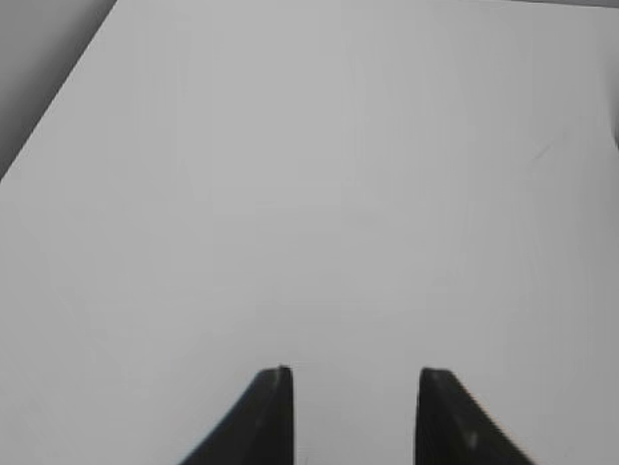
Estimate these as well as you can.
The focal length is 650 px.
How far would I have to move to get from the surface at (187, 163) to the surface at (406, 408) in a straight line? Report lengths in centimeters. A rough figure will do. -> Around 23cm.
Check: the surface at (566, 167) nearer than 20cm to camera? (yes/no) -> no
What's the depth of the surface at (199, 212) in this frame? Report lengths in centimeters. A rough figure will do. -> 43cm or so.
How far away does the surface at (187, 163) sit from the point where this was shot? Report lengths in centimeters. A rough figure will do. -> Maybe 46cm.
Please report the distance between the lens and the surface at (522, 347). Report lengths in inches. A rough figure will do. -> 14in or so.
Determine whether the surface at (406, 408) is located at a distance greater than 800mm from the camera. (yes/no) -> no
